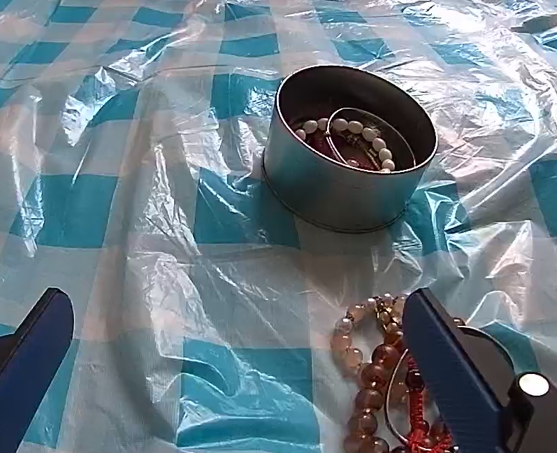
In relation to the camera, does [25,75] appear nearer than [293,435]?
No

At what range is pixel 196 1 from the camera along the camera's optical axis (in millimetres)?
495

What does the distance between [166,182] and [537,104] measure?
1.010ft

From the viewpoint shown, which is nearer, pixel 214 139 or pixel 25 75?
pixel 214 139

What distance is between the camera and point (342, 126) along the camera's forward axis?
26.7 centimetres

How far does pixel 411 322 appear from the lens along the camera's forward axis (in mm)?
111

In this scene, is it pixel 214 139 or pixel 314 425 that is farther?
pixel 214 139

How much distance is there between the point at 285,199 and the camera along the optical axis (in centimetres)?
24.7

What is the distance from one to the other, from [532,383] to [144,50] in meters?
0.397

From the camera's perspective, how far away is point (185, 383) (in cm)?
15.7

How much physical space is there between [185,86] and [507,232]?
251 mm

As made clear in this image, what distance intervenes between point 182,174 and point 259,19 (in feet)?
0.923

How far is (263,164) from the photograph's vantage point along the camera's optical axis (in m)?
0.264

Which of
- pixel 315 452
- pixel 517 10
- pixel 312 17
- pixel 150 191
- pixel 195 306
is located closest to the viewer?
pixel 315 452

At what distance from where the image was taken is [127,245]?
206 mm

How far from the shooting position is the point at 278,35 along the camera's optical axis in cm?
40.3

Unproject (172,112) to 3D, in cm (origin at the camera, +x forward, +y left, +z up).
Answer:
(28.3, 7.2, 7.8)

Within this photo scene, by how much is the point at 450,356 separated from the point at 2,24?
19.57 inches

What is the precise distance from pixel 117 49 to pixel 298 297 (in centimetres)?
30.6

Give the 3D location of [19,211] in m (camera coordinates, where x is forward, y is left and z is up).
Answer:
(0.216, 0.148, 0.005)

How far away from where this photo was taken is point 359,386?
17.6 cm

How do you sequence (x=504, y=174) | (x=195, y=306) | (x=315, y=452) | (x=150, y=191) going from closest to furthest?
1. (x=315, y=452)
2. (x=195, y=306)
3. (x=150, y=191)
4. (x=504, y=174)

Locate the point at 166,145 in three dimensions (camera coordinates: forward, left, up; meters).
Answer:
(0.257, 0.069, 0.049)
